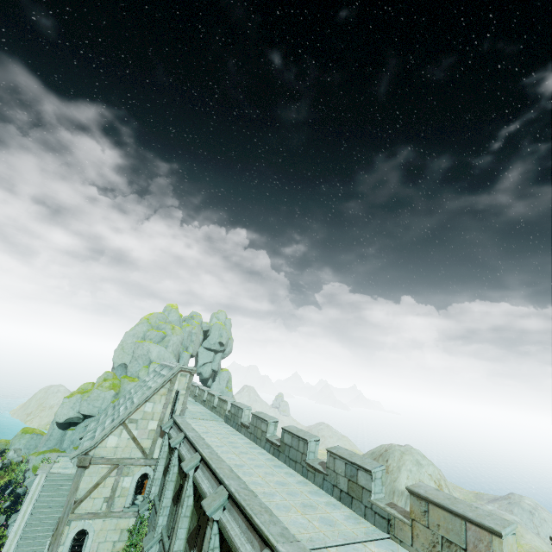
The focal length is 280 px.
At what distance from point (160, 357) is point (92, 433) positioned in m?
15.0

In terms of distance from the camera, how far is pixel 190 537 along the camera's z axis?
11172 mm

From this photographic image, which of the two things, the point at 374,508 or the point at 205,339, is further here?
the point at 205,339

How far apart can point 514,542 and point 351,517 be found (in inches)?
168

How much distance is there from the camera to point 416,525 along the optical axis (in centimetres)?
743

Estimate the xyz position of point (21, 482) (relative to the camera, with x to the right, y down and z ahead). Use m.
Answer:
(-24.65, 20.04, 26.78)

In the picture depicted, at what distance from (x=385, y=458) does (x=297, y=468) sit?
34741mm

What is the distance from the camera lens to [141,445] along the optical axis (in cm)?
1817

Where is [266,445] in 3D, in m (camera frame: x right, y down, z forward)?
(-0.48, 9.01, 14.67)

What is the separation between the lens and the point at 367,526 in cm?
828

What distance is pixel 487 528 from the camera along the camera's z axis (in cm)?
612

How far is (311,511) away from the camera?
339 inches

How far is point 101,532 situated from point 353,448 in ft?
246

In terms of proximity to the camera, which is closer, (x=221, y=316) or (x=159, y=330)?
(x=159, y=330)

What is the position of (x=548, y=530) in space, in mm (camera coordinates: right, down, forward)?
(42221, 39286, 42688)

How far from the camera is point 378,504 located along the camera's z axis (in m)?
8.49

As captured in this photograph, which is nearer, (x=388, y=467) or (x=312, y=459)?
(x=312, y=459)

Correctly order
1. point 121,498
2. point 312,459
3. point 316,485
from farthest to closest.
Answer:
point 121,498, point 312,459, point 316,485

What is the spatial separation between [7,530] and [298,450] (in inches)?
963

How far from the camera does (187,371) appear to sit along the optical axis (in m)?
20.6

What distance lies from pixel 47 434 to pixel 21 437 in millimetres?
5186

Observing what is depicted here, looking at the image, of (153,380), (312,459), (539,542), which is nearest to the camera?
(312,459)

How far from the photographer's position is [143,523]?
54.2ft
